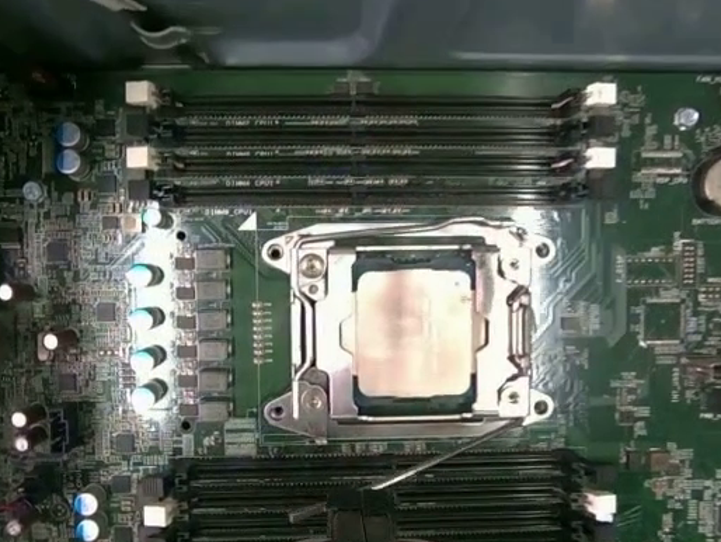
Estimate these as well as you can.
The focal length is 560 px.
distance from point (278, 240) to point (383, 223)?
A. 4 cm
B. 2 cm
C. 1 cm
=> A.
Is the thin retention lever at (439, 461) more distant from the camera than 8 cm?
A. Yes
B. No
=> A.
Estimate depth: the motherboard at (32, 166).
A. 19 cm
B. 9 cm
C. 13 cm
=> A.
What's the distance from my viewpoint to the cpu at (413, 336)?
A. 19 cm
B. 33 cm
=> A.
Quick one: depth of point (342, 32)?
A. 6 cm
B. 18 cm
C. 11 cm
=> B.
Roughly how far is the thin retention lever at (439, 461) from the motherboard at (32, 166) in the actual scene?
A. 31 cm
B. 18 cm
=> B.
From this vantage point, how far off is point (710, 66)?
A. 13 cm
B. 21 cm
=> B.
